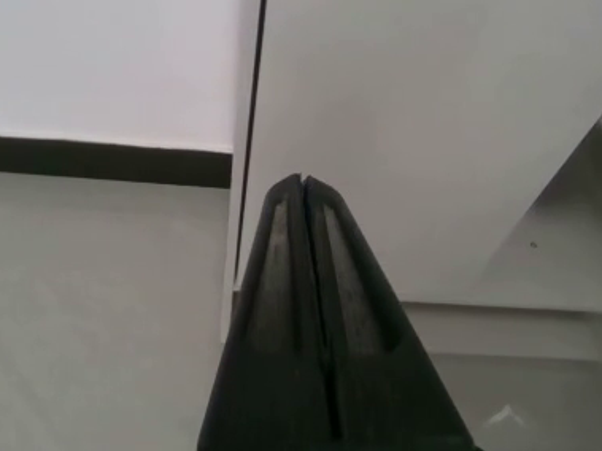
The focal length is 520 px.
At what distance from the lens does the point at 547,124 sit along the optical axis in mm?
388

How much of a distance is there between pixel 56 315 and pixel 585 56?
2.007 feet

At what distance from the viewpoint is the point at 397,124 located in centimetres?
38.0

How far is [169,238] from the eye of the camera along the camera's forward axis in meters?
0.72

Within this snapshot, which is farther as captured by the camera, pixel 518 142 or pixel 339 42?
pixel 518 142

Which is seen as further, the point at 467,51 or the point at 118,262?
the point at 118,262

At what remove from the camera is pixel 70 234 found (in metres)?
0.70

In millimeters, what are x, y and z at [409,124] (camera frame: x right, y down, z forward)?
(77, -73, 381)

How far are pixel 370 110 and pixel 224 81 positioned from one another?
337 mm

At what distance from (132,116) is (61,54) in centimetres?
11.8

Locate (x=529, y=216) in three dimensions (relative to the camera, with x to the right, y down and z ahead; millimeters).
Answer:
(277, -11, 653)

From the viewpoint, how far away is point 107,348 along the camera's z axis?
61.9 centimetres

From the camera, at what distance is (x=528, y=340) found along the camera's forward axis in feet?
2.38

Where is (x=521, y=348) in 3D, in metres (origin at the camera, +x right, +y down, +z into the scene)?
(0.294, 0.165, 0.720)

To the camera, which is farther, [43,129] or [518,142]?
[43,129]

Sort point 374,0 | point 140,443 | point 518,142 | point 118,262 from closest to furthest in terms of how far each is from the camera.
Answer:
point 374,0 < point 518,142 < point 140,443 < point 118,262

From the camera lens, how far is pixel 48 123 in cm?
68.4

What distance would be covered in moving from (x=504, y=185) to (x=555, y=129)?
0.204 ft

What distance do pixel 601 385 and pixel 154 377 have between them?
583 mm

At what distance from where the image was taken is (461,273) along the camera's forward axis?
543mm

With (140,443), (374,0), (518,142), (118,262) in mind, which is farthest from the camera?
(118,262)

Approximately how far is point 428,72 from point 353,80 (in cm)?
4.9

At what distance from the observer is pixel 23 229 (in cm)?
68.9
